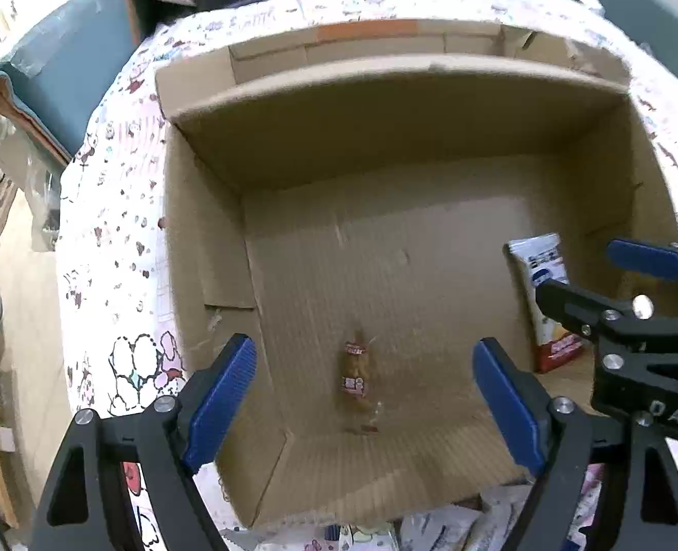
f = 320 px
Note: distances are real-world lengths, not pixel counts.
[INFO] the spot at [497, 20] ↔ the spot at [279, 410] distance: 27.1 in.
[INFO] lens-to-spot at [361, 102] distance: 5.2 in.
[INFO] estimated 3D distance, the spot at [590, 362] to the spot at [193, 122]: 11.4 in.
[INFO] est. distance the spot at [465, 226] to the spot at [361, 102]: 4.8 in.
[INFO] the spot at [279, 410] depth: 7.7 in.
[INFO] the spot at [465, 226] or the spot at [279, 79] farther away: The spot at [465, 226].
